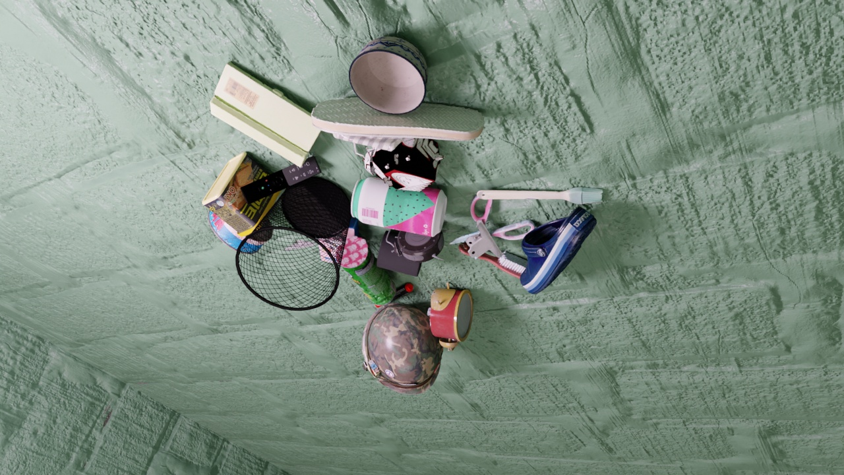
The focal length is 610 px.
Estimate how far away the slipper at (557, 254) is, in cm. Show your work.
Edges: (586, 209), (521, 283)
True span parallel to the image plane ≈ 18.1 cm
Span in the image = sqrt((586 - 521)^2 + (283 - 209)^2) = 98 px
Depth = focal length * true span / span in the image = 610 * 18.1 / 98 = 112.7 cm
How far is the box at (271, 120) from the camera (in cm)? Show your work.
Edges: (216, 85), (313, 143)
True span parallel to the image plane ≈ 19.7 cm
Span in the image = sqrt((313 - 216)^2 + (143 - 85)^2) = 113 px
Depth = focal length * true span / span in the image = 610 * 19.7 / 113 = 106.3 cm
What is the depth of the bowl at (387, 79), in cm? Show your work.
Edges: (349, 74), (427, 75)
True span parallel to the image plane ≈ 11.5 cm
Span in the image = sqrt((427 - 349)^2 + (75 - 74)^2) = 78 px
Depth = focal length * true span / span in the image = 610 * 11.5 / 78 = 89.9 cm
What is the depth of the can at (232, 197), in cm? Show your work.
Edges: (264, 169), (221, 219)
True span parallel to the image plane ≈ 12.8 cm
Span in the image = sqrt((264 - 221)^2 + (219 - 169)^2) = 66 px
Depth = focal length * true span / span in the image = 610 * 12.8 / 66 = 118.3 cm
